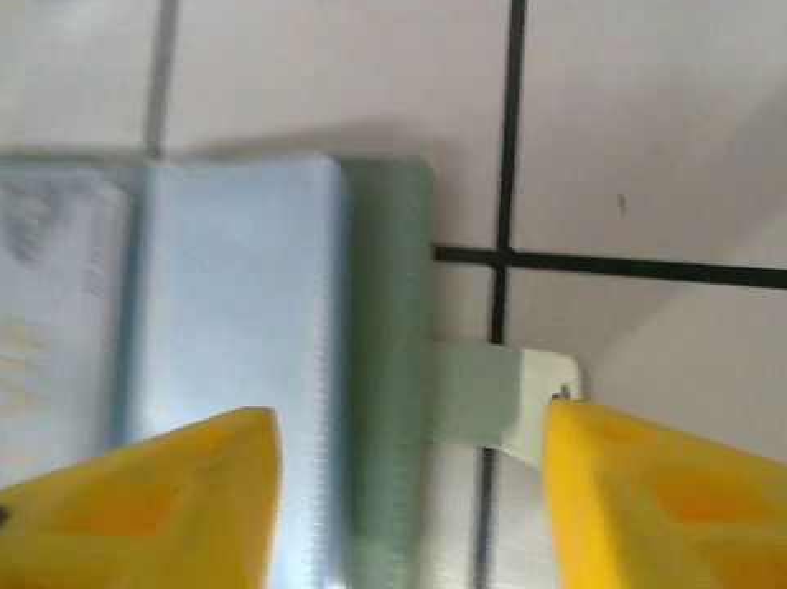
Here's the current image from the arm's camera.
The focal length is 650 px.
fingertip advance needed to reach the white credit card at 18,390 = 0.07 metres
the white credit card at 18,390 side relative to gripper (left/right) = left
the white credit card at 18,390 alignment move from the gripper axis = left: 0.11 metres; down: 0.05 metres
